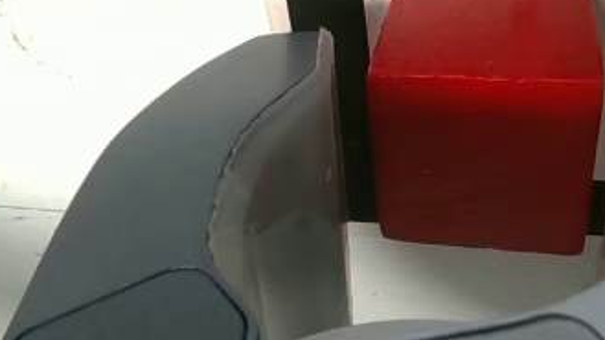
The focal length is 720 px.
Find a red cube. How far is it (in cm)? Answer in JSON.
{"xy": [488, 72], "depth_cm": 12.2}
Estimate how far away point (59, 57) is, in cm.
19.1
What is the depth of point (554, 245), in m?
0.130
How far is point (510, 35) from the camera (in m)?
0.131
